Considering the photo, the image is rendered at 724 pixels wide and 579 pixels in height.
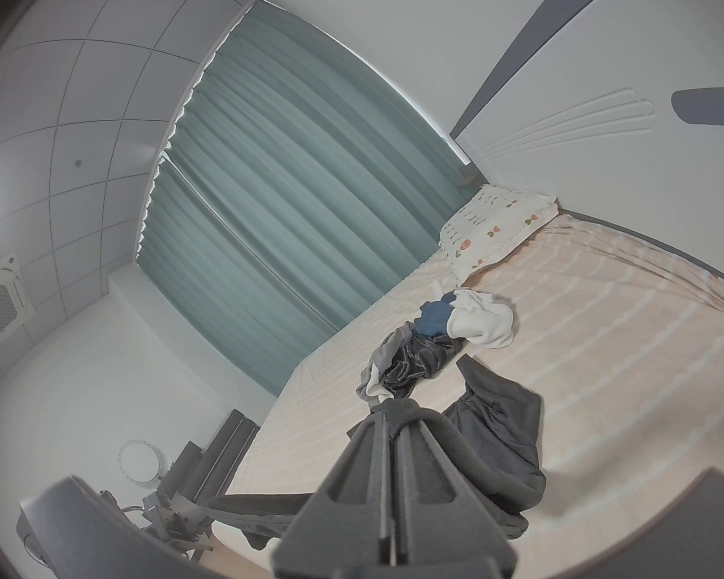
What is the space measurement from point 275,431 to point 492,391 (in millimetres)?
1241

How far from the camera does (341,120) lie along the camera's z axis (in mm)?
1401

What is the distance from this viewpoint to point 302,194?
1.69 metres

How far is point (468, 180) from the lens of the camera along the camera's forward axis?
1.25m

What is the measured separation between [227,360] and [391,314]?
2700mm

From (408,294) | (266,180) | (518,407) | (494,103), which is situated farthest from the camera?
(266,180)

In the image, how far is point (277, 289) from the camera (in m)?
2.13

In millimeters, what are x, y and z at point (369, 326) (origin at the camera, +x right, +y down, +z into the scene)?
(41, 205, 1273)

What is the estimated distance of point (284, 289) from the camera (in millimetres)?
2106

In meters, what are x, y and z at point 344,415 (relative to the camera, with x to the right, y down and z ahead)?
(-0.069, 0.444, 0.753)

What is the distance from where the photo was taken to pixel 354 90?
1.29 m

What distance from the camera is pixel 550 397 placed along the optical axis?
0.899 feet

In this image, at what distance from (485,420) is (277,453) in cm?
100.6

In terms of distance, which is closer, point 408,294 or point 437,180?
point 408,294

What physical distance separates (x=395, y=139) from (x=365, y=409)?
1.59 metres

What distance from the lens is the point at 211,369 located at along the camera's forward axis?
257.9 cm

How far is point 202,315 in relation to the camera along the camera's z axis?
2.56 meters

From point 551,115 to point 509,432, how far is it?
0.59 metres

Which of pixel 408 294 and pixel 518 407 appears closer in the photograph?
pixel 518 407

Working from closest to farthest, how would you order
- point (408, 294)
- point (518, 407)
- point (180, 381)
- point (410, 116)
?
point (518, 407) → point (408, 294) → point (410, 116) → point (180, 381)

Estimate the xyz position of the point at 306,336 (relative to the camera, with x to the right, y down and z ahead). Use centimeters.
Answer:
(-57.0, 47.6, 230.7)

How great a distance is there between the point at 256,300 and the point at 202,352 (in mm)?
1271

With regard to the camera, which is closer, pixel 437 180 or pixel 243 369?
pixel 437 180
